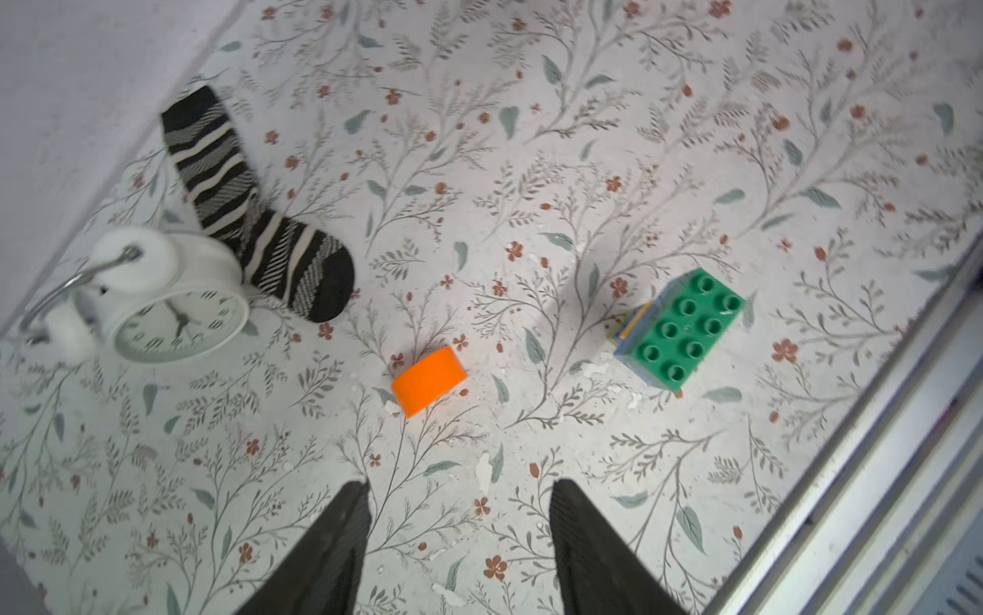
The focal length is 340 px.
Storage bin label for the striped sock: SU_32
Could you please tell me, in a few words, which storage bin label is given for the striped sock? SU_32
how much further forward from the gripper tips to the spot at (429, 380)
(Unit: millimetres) 167
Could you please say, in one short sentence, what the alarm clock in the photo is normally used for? It is used to tell the time and wake someone at a set hour.
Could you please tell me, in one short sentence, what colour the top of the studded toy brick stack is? The top of the studded brick stack is green.
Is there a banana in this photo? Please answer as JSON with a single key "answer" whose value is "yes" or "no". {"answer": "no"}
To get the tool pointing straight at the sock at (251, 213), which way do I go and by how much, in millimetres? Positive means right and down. (-222, -8)
